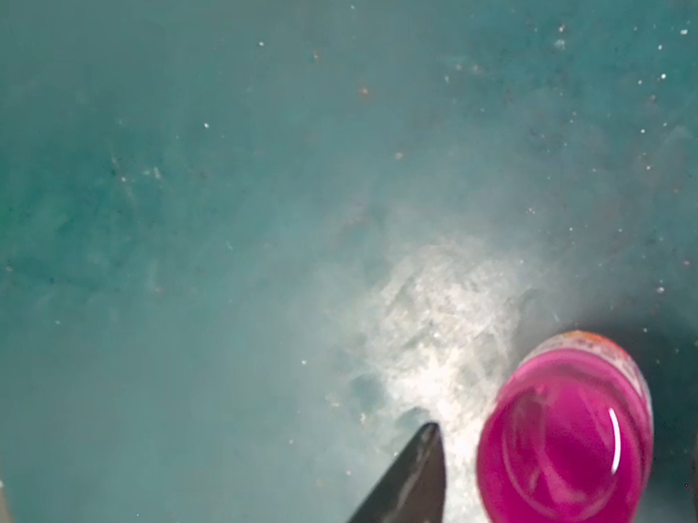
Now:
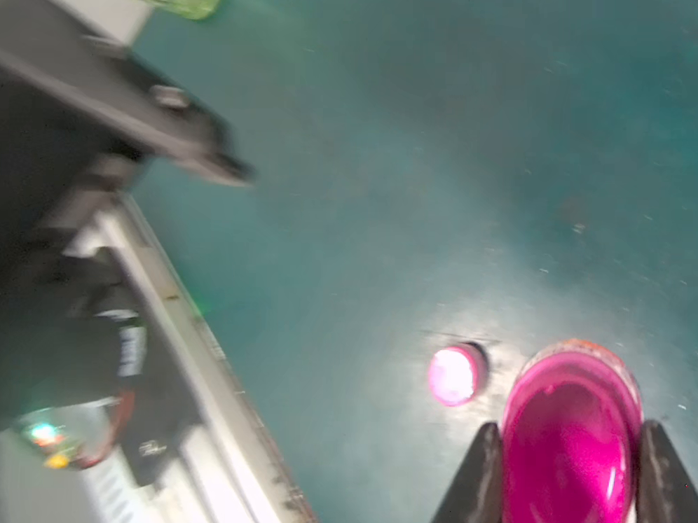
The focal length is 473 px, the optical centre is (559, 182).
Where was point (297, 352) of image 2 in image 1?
[172, 465]
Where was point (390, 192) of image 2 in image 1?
[544, 159]
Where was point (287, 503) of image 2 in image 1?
out of view
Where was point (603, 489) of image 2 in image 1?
moved
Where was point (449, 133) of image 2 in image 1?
out of view
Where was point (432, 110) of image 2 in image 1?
out of view
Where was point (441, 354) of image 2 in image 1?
out of view
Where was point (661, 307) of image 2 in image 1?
out of view
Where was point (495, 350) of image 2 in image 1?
out of view
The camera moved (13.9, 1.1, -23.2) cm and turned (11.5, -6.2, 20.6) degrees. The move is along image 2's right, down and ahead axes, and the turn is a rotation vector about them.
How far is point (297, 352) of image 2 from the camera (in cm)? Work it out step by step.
Match in image 1: (172, 465)
Lens distortion: small, but non-square pixels can throw off triangulation
Depth ≈ 35.1 cm
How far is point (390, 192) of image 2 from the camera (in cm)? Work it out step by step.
Match in image 1: (544, 159)
Lens distortion: small
Without the rotation = (544, 159) rotated by (-11.5, 6.2, -20.6) degrees = (604, 250)
Parallax in x = 604 − 390 = 214 px
Pixels from centre = 604 − 559 = 45 px
Depth = (focal length × move right − pixels from centre × move ahead) ÷ parallax = (473 × 13.9 − 45 × (-23.2)) ÷ 214 = (6574.7 − (-1044)) ÷ 214 = 7618.7 ÷ 214 = 35.6 cm
